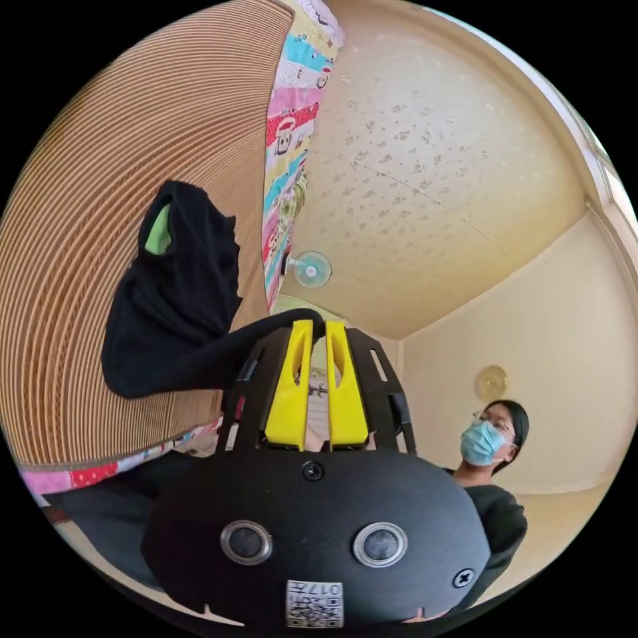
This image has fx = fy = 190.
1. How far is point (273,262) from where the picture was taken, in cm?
I'd estimate 130.3 cm.
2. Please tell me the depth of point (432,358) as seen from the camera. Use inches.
About 99.5 in from the camera.
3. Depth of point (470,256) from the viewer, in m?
Maybe 1.471 m.
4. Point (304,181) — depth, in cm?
Estimated at 109.5 cm.
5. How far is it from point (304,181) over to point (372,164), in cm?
They're about 49.3 cm apart.
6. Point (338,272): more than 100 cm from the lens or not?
yes
